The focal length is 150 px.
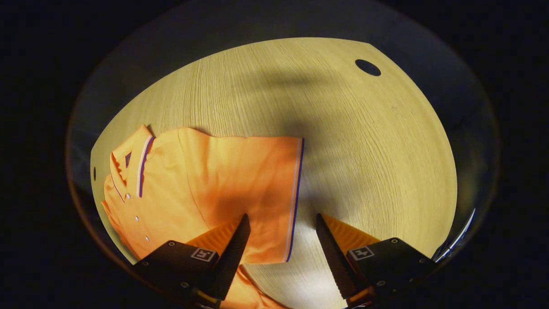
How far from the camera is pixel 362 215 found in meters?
0.122

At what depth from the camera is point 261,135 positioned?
152 millimetres

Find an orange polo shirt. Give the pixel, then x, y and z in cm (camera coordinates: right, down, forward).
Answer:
(206, 181), at (-7.3, 3.2, 14.0)

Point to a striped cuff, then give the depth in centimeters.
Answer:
[296, 189], 13.6 centimeters

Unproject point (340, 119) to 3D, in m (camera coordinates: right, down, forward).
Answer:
(0.077, -0.047, 0.154)

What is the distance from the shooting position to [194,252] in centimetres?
5.8

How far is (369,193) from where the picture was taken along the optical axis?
0.128 m

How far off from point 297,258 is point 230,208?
9.5cm

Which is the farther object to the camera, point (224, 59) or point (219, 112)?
point (224, 59)

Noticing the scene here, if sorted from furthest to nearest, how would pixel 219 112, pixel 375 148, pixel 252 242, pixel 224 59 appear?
1. pixel 224 59
2. pixel 219 112
3. pixel 375 148
4. pixel 252 242

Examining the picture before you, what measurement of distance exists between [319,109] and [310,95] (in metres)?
0.025

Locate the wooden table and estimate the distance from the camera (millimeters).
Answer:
[359,154], 141 millimeters

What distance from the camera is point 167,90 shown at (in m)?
0.188

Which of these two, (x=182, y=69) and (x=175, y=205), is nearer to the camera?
(x=175, y=205)

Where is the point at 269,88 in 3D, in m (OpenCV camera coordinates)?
(-0.006, -0.097, 0.171)

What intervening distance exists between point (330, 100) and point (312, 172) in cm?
10.7

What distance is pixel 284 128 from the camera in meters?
0.154

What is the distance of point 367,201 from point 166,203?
9.14 inches

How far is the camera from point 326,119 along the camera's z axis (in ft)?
0.509

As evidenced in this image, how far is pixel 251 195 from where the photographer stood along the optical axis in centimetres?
13.5
